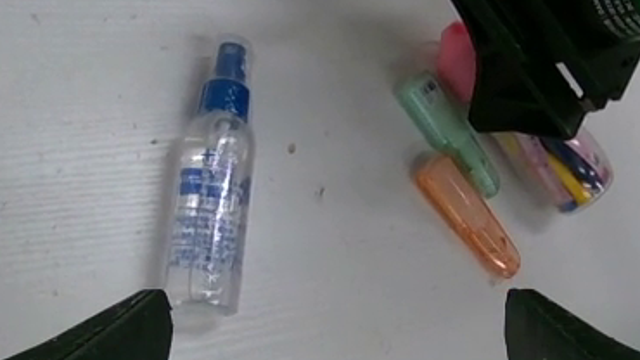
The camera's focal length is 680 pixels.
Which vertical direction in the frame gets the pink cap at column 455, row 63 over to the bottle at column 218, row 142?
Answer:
Down
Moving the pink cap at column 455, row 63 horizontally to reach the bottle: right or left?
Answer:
Left
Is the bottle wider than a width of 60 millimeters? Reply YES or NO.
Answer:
NO
